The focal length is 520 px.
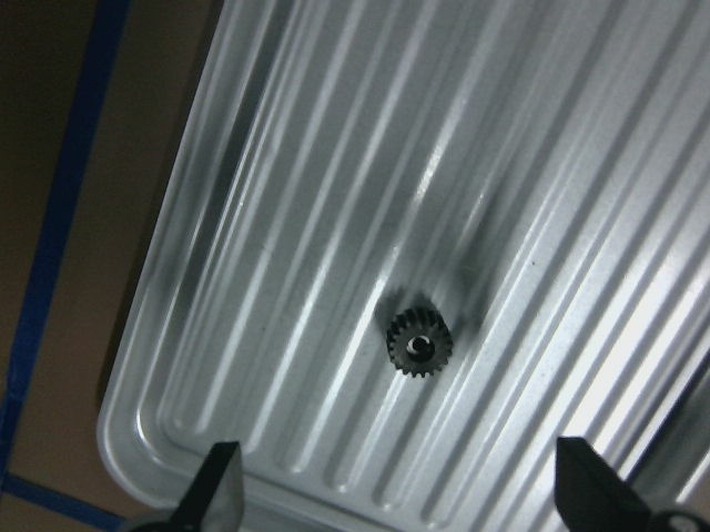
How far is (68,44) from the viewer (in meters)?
0.165

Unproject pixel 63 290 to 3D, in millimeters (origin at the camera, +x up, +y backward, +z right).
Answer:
(-9, -186, -106)

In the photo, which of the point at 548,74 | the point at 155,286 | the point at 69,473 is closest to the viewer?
the point at 548,74

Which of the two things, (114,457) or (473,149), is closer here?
(473,149)

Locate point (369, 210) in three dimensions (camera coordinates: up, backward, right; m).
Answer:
(0.019, -0.171, 0.004)

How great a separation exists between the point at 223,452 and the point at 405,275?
0.080 metres

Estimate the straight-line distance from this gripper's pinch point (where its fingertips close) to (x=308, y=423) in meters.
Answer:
0.044

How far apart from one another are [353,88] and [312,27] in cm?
2.2

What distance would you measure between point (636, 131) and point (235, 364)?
15.5cm

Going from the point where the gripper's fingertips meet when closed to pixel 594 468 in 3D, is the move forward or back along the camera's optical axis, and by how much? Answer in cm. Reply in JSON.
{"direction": "back", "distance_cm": 3.5}

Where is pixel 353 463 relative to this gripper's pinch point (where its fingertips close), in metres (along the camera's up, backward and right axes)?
(-0.017, -0.035, -0.013)

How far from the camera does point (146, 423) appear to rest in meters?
0.194

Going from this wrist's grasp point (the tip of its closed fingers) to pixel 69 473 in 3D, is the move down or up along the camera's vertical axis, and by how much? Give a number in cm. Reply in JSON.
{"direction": "down", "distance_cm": 2.6}

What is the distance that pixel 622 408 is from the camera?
0.183 meters

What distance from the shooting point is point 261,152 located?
16.8 cm

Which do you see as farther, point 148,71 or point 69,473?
point 69,473

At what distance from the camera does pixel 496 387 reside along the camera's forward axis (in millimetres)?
184

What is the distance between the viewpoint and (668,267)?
170 mm

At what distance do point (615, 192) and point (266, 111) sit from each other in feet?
0.375

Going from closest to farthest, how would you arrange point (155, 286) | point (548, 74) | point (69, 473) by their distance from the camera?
1. point (548, 74)
2. point (155, 286)
3. point (69, 473)

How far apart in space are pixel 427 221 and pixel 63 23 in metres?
0.133

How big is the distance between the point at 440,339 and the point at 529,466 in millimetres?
66

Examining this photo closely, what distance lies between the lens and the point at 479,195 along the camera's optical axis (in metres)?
0.168

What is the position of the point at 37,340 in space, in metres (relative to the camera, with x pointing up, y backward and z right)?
(-0.028, -0.192, -0.119)

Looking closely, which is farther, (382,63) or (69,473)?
(69,473)

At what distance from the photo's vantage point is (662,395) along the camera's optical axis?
0.181 m

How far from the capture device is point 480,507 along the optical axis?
0.196 m
